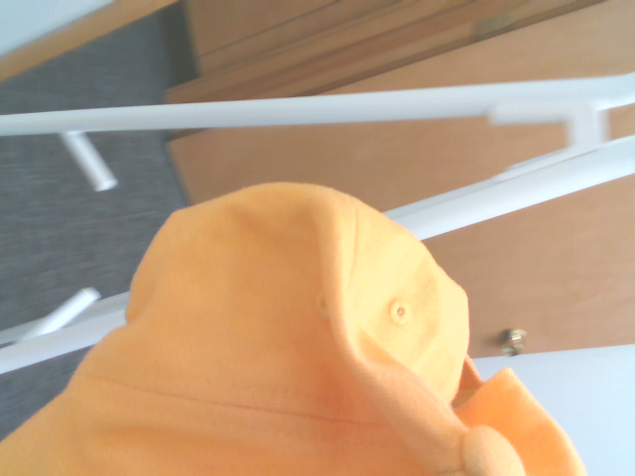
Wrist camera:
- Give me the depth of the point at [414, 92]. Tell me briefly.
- The point at [414, 92] has a depth from the camera of 1.3 feet.
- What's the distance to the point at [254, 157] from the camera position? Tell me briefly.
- The z-distance from the camera to the point at [254, 157] is 6.7 feet.
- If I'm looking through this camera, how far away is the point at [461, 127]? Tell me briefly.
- From the lens, the point at [461, 127] is about 5.7 feet away.
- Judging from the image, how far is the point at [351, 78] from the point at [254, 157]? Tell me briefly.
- The 3D distance between the point at [351, 78] and the point at [254, 157] comes to 1.5 feet.
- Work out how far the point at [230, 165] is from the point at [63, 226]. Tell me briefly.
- The point at [230, 165] and the point at [63, 226] are 2.0 feet apart.
